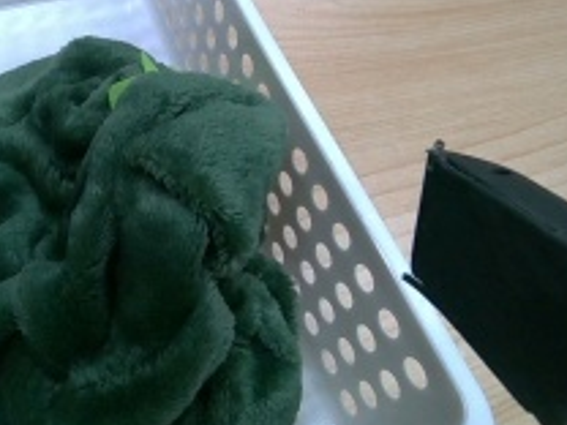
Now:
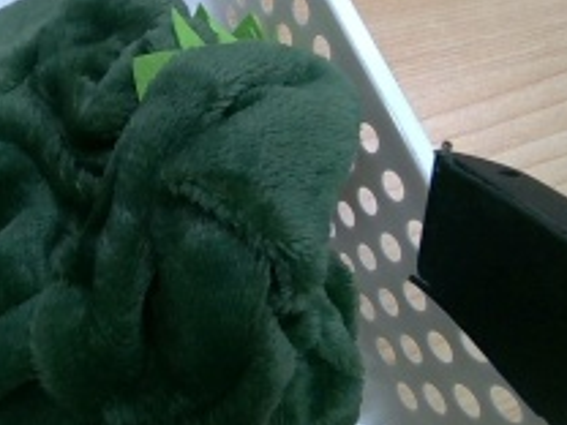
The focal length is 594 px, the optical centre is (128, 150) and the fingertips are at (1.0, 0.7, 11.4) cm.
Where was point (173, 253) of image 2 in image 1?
[131, 214]
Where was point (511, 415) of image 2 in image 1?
[419, 383]
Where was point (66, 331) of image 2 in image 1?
[43, 282]
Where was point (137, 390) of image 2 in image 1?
[100, 354]
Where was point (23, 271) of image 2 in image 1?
[10, 255]
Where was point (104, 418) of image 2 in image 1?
[70, 376]
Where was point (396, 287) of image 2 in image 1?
[330, 292]
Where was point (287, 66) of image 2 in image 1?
[229, 94]
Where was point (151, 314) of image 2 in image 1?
[113, 278]
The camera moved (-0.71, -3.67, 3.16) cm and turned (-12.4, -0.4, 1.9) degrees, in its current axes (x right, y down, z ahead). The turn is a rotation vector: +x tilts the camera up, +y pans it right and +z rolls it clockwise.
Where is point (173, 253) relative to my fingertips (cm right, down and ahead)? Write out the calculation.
In image 1: (131, 214)
Lens distortion: small
With the camera's turn undone = (131, 214) rotated by (12.4, 0.4, -1.9) degrees = (135, 85)
Disparity in y = 85 - 253 = -168 px
Pixels from centre = 85 - 150 = -65 px
Depth = (focal length * move down - pixels from centre * move ahead) / disparity = (594 * (-3.67) - (-65) * 3.16) / (-168) = (-2179.98 - (-205.4)) / (-168) = -1974.58 / (-168) = 11.8 cm
Right of the camera = (x - centre x) * depth / focal length = (173 - 128) * 11.8 / 594 = 0.9 cm
Down from the camera = (y - centre y) * depth / focal length = (253 - 150) * 11.8 / 594 = 2.0 cm
From the fingertips = (right, down, depth) - fingertips = (0.9, 2.0, 11.8) - (1.0, 0.7, 11.4) = (-0.1, 1.3, 0.4) cm
Between the fingers? maybe
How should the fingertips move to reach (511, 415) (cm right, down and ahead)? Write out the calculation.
In image 1: (419, 383)
Lens distortion: small
With the camera's turn undone = (419, 383) rotated by (12.4, 0.4, -1.9) degrees = (413, 236)
Disparity in y = 236 - 415 = -179 px
Pixels from centre = 236 - 150 = 86 px
Depth = (focal length * move down - pixels from centre * move ahead) / disparity = (594 * (-3.67) - 86 * 3.16) / (-179) = (-2179.98 - 271.76) / (-179) = -2451.74 / (-179) = 13.7 cm
Right of the camera = (x - centre x) * depth / focal length = (511 - 128) * 13.7 / 594 = 8.8 cm
Down from the camera = (y - centre y) * depth / focal length = (415 - 150) * 13.7 / 594 = 6.1 cm
From the fingertips = (right, down, depth) - fingertips = (8.8, 6.1, 13.7) - (1.0, 0.7, 11.4) = (7.8, 5.4, 2.3) cm
Between the fingers? no
